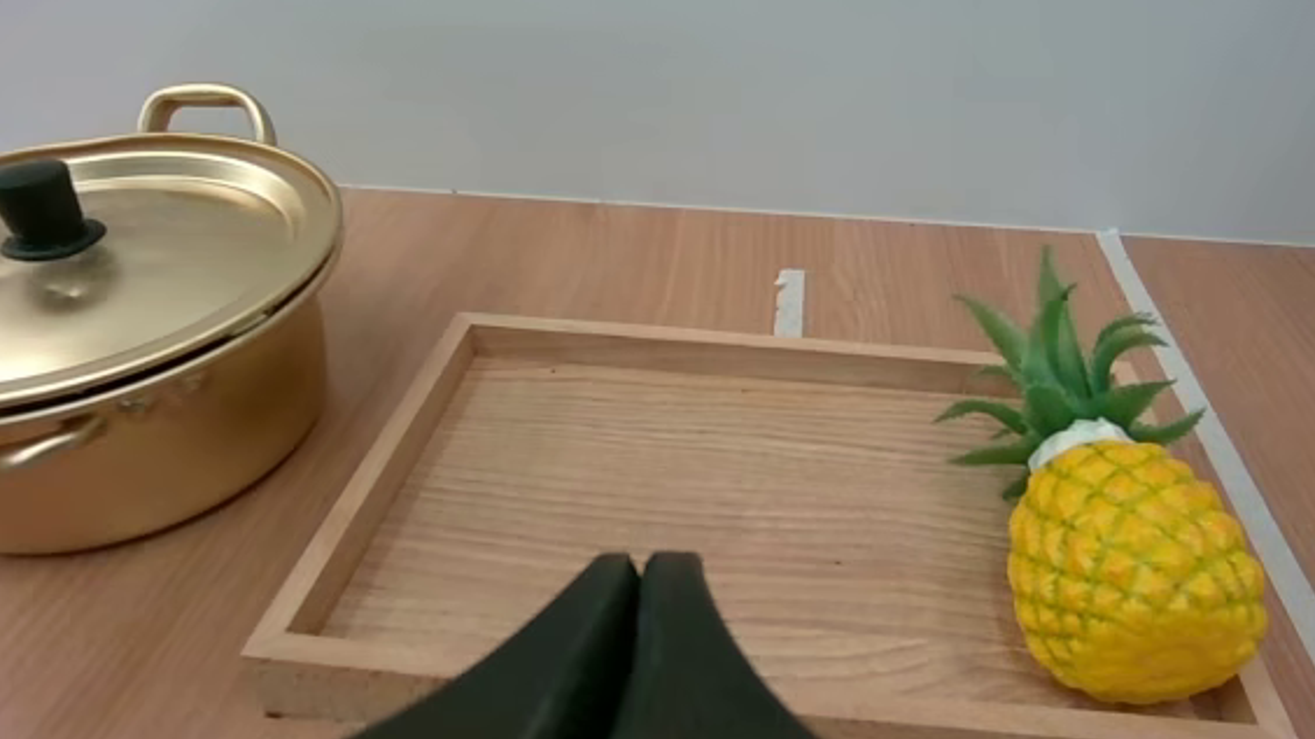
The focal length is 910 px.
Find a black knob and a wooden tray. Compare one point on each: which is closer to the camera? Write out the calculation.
Black knob: pixel (40, 210), depth ≈ 27.4 cm
Wooden tray: pixel (695, 479), depth ≈ 30.5 cm
Depths: 27.4 < 30.5
Answer: black knob
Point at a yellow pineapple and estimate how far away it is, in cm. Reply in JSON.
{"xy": [1136, 560], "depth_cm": 21.0}
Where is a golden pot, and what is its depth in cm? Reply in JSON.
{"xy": [127, 397], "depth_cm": 24.4}
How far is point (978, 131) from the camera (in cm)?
45.0
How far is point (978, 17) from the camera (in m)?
0.415
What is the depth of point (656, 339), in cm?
34.6
